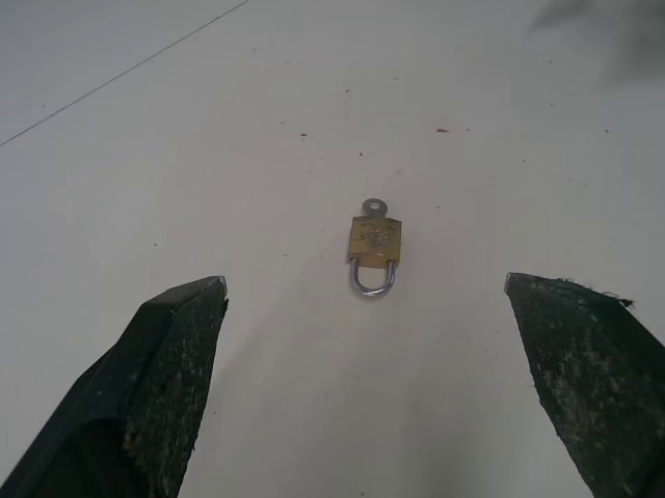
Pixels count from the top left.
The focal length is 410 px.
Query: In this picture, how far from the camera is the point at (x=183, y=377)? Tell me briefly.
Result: In this image, the depth of the point at (x=183, y=377) is roughly 74 mm.
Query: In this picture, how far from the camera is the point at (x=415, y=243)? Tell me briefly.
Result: In this image, the depth of the point at (x=415, y=243) is roughly 187 mm.
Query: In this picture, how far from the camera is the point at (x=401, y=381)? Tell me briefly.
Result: In this image, the depth of the point at (x=401, y=381) is roughly 140 mm.
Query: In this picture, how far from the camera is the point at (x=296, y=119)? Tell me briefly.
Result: In this image, the depth of the point at (x=296, y=119) is roughly 244 mm.
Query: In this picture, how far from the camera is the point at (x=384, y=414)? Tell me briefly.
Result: In this image, the depth of the point at (x=384, y=414) is roughly 134 mm.
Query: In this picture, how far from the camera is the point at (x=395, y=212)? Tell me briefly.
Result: In this image, the depth of the point at (x=395, y=212) is roughly 199 mm.
